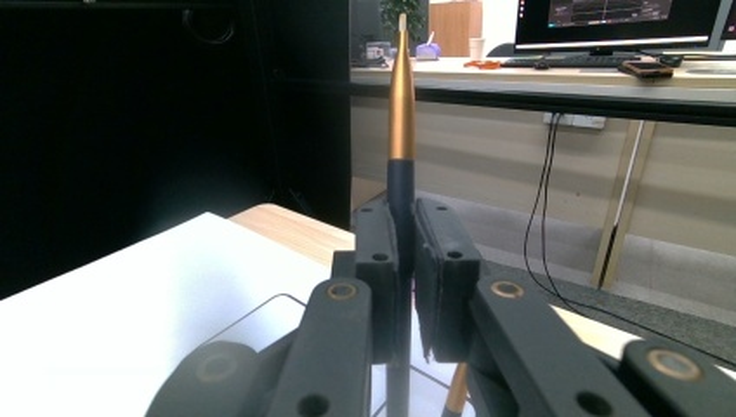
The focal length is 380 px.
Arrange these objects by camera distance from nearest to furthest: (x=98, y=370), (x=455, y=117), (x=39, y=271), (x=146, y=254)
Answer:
1. (x=98, y=370)
2. (x=146, y=254)
3. (x=39, y=271)
4. (x=455, y=117)

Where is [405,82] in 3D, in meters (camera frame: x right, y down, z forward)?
(0.010, -0.032, 0.097)

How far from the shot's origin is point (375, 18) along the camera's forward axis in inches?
79.03

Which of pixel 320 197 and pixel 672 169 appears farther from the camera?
pixel 320 197

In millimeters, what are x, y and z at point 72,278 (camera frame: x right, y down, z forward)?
(-336, 81, 425)

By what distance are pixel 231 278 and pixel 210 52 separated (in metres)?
0.90

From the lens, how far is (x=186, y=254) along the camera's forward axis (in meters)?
0.46

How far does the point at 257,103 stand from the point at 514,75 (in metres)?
0.84

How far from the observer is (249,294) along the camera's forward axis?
1.249 feet

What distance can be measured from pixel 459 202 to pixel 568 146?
497 mm

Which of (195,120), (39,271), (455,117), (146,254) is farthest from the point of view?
(455,117)

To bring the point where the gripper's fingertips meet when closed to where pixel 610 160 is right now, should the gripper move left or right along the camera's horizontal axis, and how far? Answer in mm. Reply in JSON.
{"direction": "right", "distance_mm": 749}

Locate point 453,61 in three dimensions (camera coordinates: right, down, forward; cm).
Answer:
(37.9, -64.0, 165.3)

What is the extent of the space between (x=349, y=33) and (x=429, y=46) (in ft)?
2.63

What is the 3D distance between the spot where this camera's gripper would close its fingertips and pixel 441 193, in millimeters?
1490

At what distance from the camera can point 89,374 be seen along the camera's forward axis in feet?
0.99

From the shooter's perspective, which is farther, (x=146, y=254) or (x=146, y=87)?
(x=146, y=87)

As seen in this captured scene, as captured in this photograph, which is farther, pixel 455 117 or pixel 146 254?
pixel 455 117

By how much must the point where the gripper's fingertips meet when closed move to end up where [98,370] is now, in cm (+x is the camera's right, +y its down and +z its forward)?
(-22.8, 12.7, 19.2)

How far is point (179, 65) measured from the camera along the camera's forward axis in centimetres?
98.6

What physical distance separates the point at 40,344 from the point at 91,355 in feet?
0.19

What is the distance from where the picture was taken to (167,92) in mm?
960

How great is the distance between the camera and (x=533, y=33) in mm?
1465

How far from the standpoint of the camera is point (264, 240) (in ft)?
1.56

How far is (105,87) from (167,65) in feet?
0.58

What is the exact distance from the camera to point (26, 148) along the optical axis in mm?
718

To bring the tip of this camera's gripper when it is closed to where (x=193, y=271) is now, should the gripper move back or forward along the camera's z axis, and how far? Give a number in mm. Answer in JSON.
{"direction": "forward", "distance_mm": 310}
